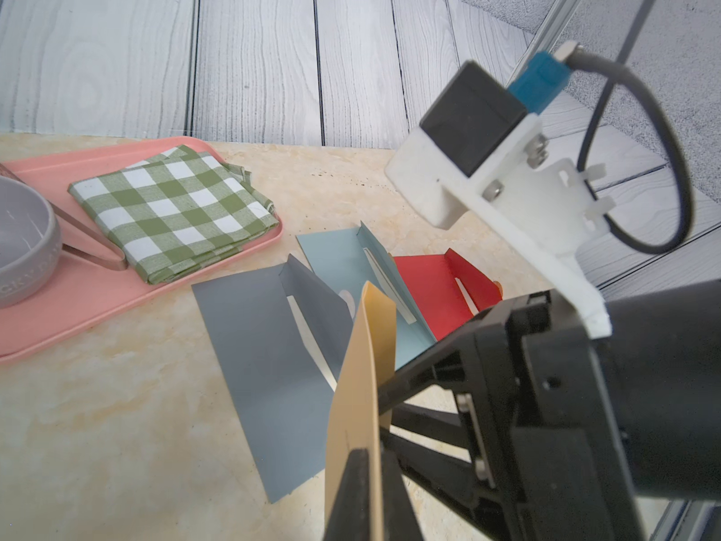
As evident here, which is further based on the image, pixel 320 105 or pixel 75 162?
pixel 320 105

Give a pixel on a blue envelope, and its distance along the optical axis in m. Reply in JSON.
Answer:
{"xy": [340, 255], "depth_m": 0.429}

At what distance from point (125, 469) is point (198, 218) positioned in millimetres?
243

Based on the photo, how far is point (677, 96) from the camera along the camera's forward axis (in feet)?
1.749

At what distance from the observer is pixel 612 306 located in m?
0.092

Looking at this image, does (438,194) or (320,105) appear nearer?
(438,194)

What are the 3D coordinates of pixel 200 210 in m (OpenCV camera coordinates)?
(-0.193, -0.066, 0.371)

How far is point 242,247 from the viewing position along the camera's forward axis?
371 mm

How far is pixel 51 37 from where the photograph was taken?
0.352 metres

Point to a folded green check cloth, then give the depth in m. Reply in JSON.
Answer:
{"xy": [172, 210], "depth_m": 0.356}

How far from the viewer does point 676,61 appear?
0.529m

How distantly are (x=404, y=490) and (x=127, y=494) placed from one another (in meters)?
0.248

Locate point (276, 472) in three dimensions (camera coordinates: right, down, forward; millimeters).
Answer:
(-71, 160, 247)

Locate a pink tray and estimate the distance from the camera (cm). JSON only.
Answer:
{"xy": [60, 323], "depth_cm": 25.7}

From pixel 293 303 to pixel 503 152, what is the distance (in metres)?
0.295

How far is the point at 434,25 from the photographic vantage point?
57.3 centimetres

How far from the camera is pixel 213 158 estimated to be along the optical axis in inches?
16.91

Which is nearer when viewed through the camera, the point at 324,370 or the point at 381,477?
the point at 381,477

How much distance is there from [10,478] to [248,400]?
0.503 feet

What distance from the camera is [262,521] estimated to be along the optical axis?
0.736 ft

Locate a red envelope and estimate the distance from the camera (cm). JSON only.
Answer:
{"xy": [427, 286], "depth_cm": 45.0}
